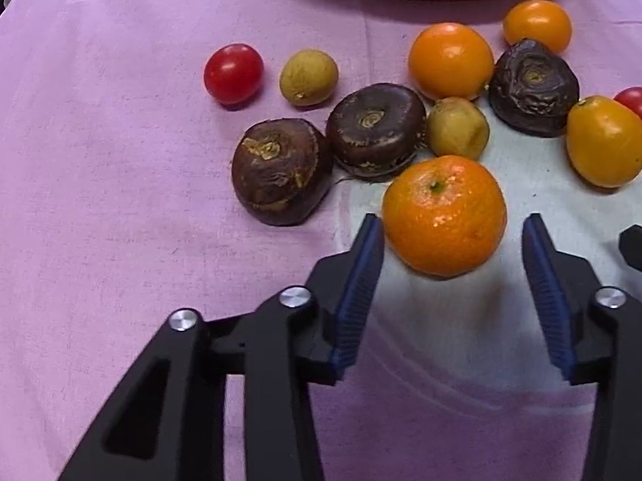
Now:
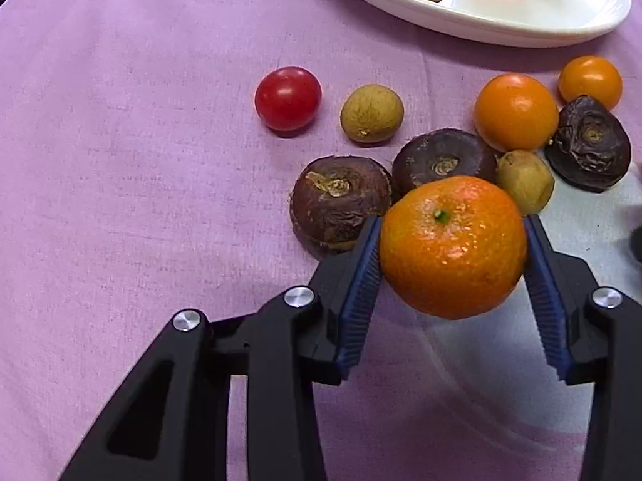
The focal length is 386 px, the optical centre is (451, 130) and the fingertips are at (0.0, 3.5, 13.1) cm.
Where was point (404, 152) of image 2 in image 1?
[336, 110]
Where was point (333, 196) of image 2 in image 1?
[264, 159]
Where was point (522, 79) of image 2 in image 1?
[455, 28]
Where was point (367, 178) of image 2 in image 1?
[295, 139]
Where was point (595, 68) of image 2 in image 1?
[540, 11]
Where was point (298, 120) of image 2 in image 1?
[242, 92]
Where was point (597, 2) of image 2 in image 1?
out of view
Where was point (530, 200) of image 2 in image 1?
[460, 145]
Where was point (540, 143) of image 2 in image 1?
[475, 88]
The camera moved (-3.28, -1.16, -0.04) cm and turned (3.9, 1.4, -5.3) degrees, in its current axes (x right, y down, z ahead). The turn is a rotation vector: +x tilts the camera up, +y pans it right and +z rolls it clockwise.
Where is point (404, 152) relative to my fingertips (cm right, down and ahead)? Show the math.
Same point in image 1: (336, 110)
Lens distortion: small
Without the rotation = (336, 110) rotated by (-3.9, -1.4, 5.3) degrees = (327, 125)
Parallax in x = 327 − 404 = -77 px
Pixels from centre = 327 − 451 = -124 px
Depth = (focal length × move right − pixels from centre × move ahead) ÷ parallax = (386 × (-3.28) − (-124) × (-0.04)) ÷ (-77) = (-1266.08 − 4.96) ÷ (-77) = -1271.04 ÷ (-77) = 16.5 cm
Right of the camera = (x − centre x) × depth ÷ focal length = (404 − 451) × 16.5 ÷ 386 = -2.0 cm
Down from the camera = (y − centre y) × depth ÷ focal length = (152 − 130) × 16.5 ÷ 386 = 0.9 cm
From the fingertips = (right, down, depth) − fingertips = (-2.0, 0.9, 16.5) − (0.0, 3.5, 13.1) = (-2.0, -2.6, 3.4) cm
Between the fingers? no
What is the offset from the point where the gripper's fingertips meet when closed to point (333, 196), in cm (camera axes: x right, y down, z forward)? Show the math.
Same point in image 1: (264, 159)
Lens distortion: too large to triangulate
Estimated depth ≈ 13.0 cm
Right of the camera ≈ -4.2 cm
Down from the camera ≈ 2.3 cm
From the fingertips = (right, down, depth) − fingertips = (-4.2, 2.3, 13.0) − (0.0, 3.5, 13.1) = (-4.2, -1.2, -0.1) cm
Between the fingers? maybe
